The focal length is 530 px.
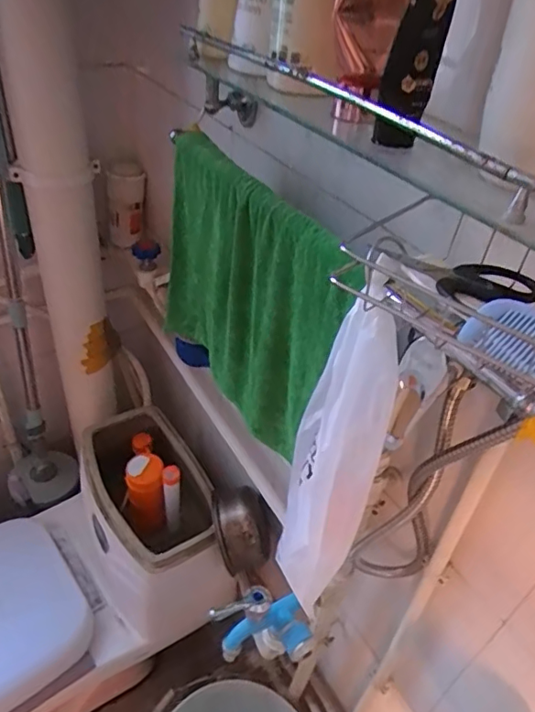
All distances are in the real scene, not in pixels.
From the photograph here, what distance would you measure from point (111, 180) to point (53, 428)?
1.874 feet

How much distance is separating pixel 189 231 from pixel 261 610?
1.557ft

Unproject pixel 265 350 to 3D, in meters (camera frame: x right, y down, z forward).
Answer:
(-0.002, -0.005, 0.570)

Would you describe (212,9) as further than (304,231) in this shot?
Yes

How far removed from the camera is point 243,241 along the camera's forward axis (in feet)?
1.792

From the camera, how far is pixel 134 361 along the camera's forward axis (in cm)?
123.1

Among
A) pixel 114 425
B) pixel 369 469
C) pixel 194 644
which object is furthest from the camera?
pixel 194 644

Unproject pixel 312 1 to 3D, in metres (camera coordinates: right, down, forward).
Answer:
(0.036, -0.286, 0.426)

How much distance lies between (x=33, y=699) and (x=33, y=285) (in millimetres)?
765

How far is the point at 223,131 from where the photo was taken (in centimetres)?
70.2

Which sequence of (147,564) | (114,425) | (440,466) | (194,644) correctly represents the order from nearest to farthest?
(440,466), (147,564), (114,425), (194,644)

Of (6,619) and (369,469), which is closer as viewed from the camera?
(369,469)

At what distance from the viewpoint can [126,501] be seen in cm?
110.0

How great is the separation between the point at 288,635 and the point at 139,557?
335 mm

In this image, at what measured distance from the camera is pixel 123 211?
3.466ft

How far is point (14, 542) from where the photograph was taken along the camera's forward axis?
1058 millimetres

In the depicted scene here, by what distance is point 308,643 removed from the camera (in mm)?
628

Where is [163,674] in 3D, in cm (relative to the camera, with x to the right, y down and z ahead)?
(-25.3, 77.3, 128.6)

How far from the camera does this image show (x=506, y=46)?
29.7 cm

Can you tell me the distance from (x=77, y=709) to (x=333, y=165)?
129.1 centimetres

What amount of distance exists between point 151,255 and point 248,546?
1.865ft

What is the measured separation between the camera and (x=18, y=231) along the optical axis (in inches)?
37.83

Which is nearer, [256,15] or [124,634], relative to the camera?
[256,15]
